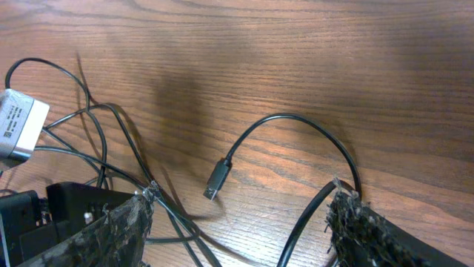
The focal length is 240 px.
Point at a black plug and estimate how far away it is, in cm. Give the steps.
Position in the image: (216, 181)
Edge pixels: (207, 197), (226, 159)
Size in the image = √((226 − 207)² + (197 − 159)²) = 42 px
Real size ≈ 4.3 cm
Distance = focal length × real size / size in the image = 240 × 4.3 / 42 = 24.6 cm
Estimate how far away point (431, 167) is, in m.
0.194
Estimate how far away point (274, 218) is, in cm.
22.4
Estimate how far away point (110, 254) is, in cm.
6.6
